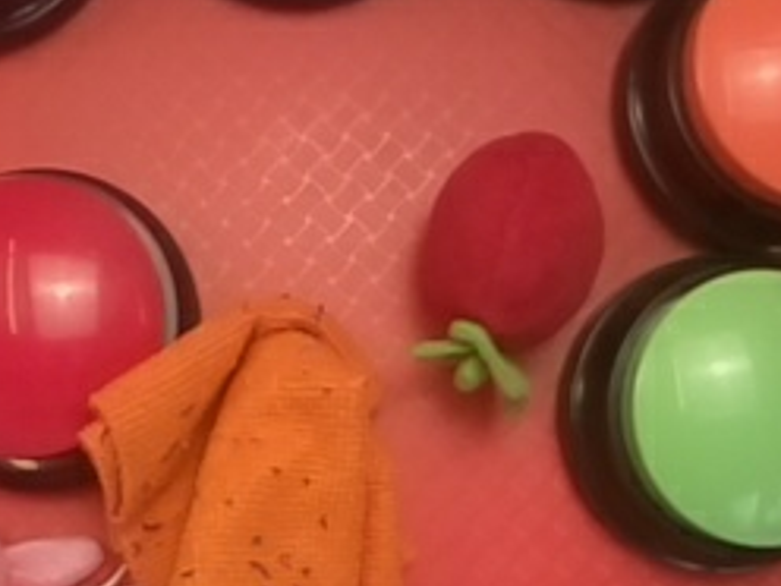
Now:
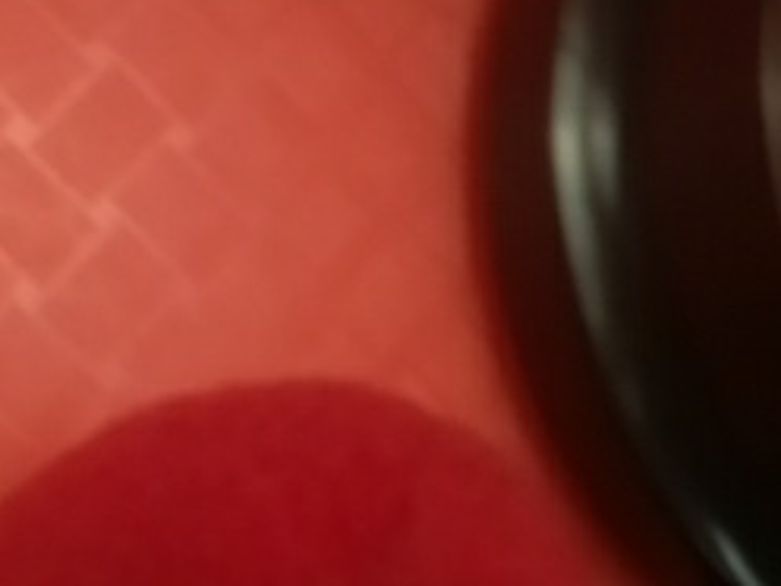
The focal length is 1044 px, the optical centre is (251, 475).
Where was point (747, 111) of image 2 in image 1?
[668, 90]
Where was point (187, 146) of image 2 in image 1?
[529, 114]
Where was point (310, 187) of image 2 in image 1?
[563, 123]
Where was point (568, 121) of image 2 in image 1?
[631, 98]
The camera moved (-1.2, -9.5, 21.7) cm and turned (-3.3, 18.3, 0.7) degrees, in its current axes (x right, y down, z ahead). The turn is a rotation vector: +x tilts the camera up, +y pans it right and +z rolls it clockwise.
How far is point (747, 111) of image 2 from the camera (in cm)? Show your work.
In image 1: (668, 90)
Lens distortion: too large to triangulate
Depth ≈ 6.5 cm
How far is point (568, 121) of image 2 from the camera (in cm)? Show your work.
In image 1: (631, 98)
Lens distortion: small
Without the rotation = (631, 98) rotated by (3.3, -18.3, -0.7) degrees = (281, 51)
Disparity in x = 281 - 568 = -287 px
Pixels from centre = 281 - 251 = 30 px
Depth = (focal length * move right - pixels from centre * move ahead) / disparity = (1044 * (-1.2) - 30 * 21.7) / (-287) = (-1252.8 - 651) / (-287) = -1903.8 / (-287) = 6.6 cm
